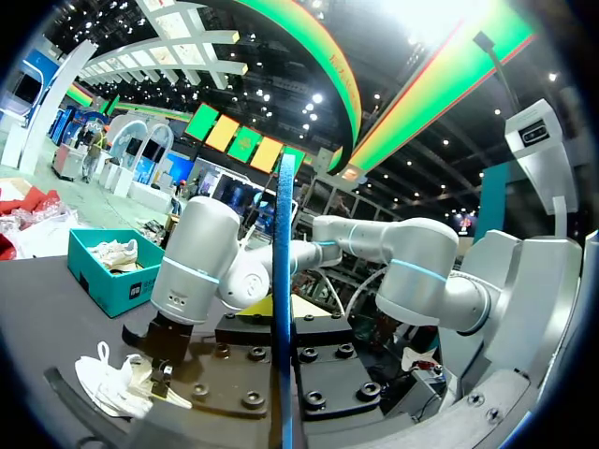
(1) Where along the depth axis is the surface at x=372, y=364, counting from the camera?
Solution: 1.80 meters
(2) farther from camera: the surface at x=225, y=229 or the surface at x=364, y=95?
Solution: the surface at x=364, y=95
(3) camera to the surface at x=211, y=113 distance pls
Solution: 6.45 meters
